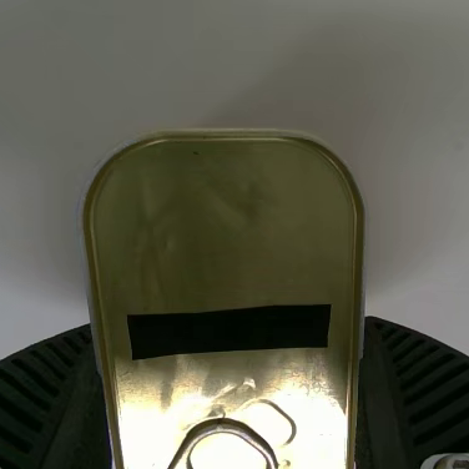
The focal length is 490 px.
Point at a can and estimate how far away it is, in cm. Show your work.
Location: (221, 233)
Edges: (96, 348), (358, 348)
Size in pixels = 358 - 96 = 262 px
True size ≈ 5.4 cm
Distance from the camera = focal length × true size / size in pixels = 490 × 5.4 / 262 = 10.1 cm
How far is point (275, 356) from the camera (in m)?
0.104
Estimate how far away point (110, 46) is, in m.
0.128
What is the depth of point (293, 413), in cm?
10.7
